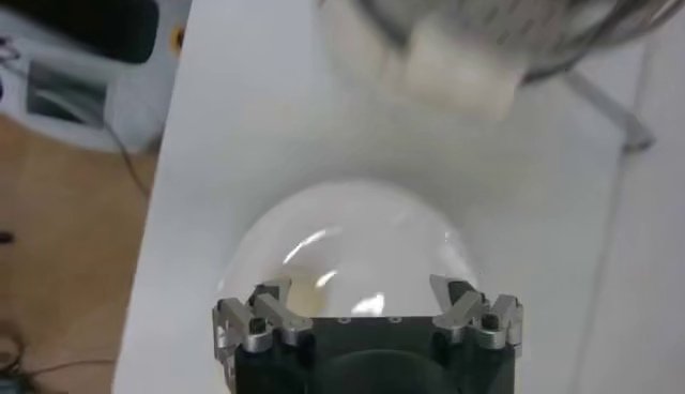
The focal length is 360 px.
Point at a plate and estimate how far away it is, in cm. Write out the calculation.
Pixel: (353, 229)
Opposite edges: (237, 248), (462, 248)
Apparent size = 462 − 237 = 225 px
Real size ≈ 27.6 cm
Distance from the camera = focal length × real size / apparent size = 360 × 27.6 / 225 = 44.2 cm
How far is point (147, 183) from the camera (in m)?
1.067
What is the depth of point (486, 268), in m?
0.462
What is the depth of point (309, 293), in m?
0.424
